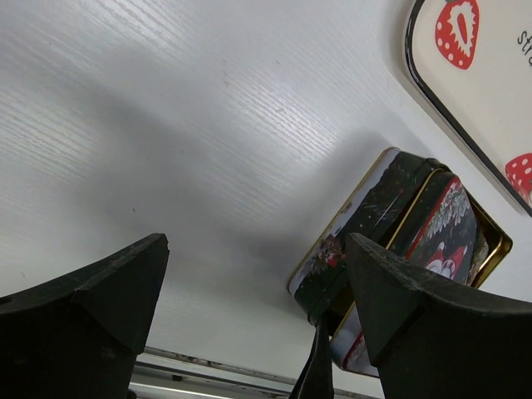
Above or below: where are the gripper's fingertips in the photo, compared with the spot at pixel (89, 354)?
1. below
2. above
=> 2
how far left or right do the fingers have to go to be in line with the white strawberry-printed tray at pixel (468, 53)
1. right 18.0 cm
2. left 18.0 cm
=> 1
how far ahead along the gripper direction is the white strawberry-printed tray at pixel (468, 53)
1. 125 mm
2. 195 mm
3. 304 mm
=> 2
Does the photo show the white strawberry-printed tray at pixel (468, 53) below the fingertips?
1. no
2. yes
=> 1
